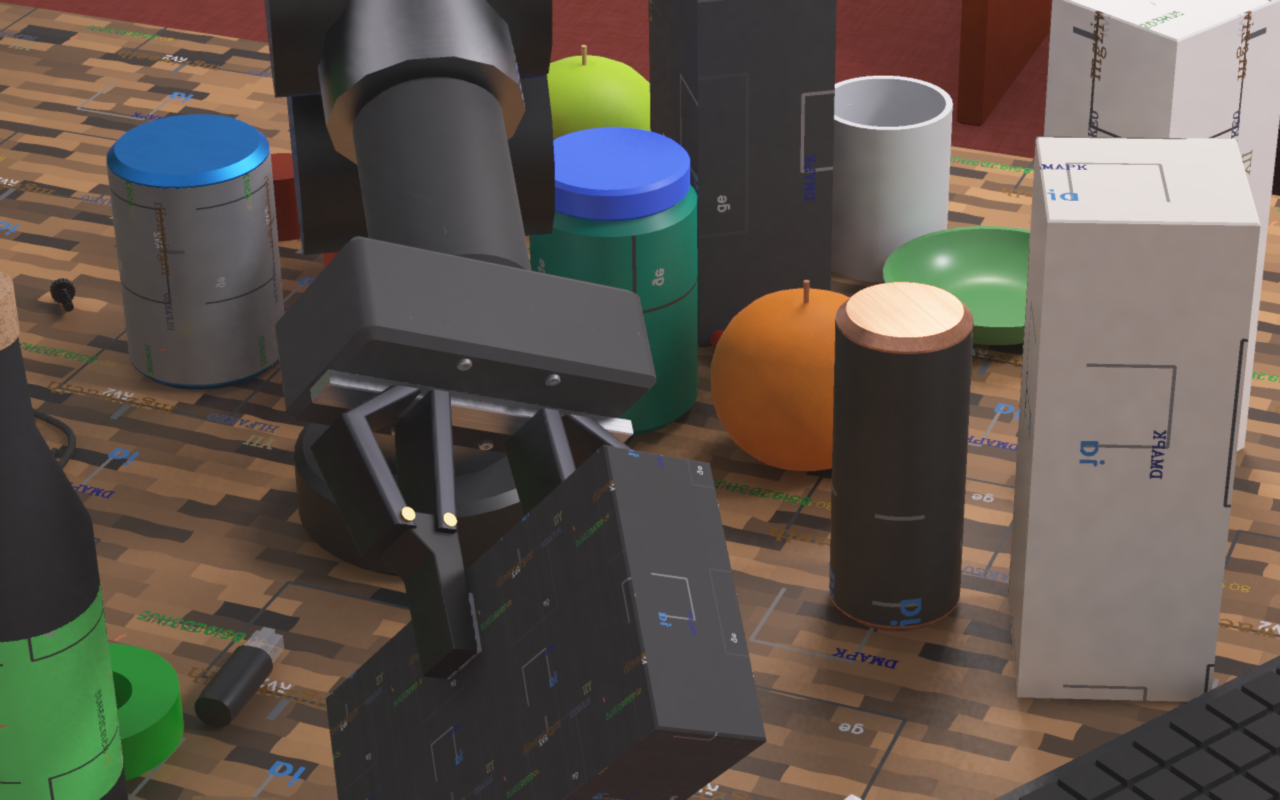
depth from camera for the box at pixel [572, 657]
From where the picture was taken, the box at pixel [572, 657] is about 0.83 m away.

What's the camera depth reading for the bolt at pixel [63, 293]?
Along the camera's viewing axis, the bolt at pixel [63, 293] is 1.38 m out.

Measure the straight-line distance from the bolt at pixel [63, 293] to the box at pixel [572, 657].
Straight-line distance, the bolt at pixel [63, 293] to the box at pixel [572, 657]: 0.62 m.

